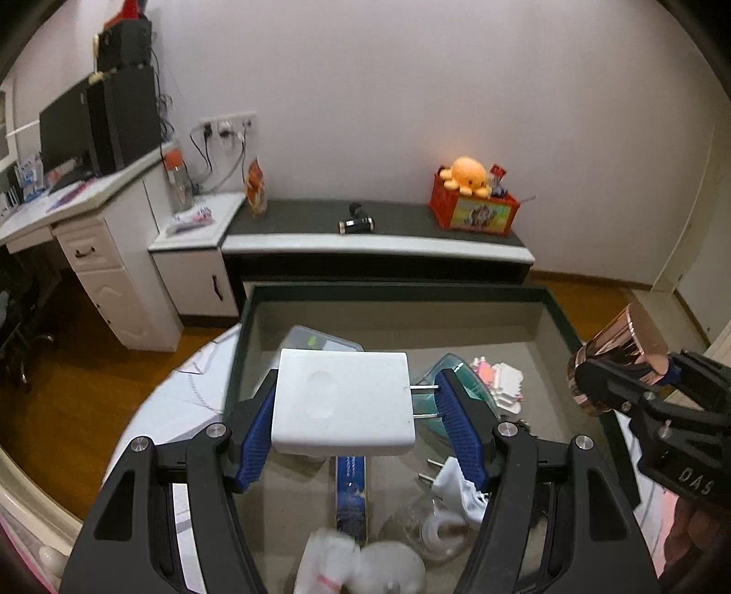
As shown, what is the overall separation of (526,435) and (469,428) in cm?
1.9

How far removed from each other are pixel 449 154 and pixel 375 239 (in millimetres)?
530

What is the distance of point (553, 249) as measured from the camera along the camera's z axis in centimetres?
139.5

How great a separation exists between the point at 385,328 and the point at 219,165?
3.629ft

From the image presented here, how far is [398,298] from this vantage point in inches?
9.11

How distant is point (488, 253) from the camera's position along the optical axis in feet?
3.098

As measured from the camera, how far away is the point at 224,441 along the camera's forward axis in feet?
0.220

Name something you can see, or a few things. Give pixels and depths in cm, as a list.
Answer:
- white charger (343, 402): 9.1 cm

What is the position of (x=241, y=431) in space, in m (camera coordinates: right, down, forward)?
(-0.035, 0.039, 0.072)

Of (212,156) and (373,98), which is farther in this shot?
(212,156)

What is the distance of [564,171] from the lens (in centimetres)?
104.1

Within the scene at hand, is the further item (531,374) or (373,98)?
(373,98)

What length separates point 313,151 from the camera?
990 mm

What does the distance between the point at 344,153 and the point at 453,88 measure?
1.726 ft

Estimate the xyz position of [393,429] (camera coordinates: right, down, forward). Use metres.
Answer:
(0.012, 0.043, 0.088)

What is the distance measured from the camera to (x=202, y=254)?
836 mm

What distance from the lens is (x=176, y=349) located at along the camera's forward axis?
1.013m

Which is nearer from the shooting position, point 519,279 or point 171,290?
point 171,290
